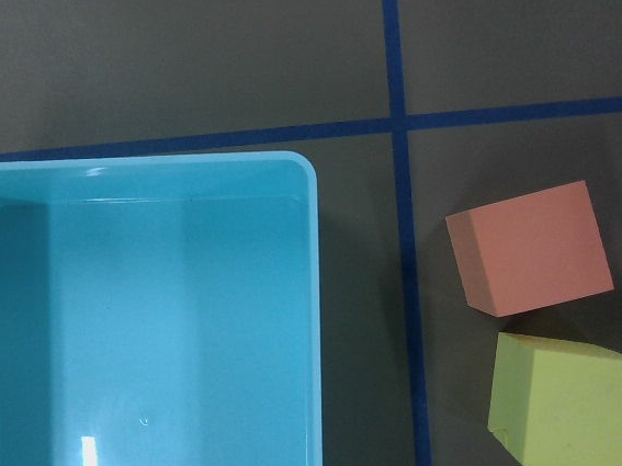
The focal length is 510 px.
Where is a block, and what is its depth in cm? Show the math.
Position in the image: (530, 251)
Endpoints: (515, 197), (543, 307)
Size in pixels = sqrt((543 - 515)**2 + (307 - 197)**2) = 114 px
True size ~ 6.1 cm
Distance from the camera = focal length * true size / size in pixels = 510 * 6.1 / 114 = 27.3 cm
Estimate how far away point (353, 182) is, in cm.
34.5
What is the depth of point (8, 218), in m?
0.36
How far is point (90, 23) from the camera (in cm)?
36.4
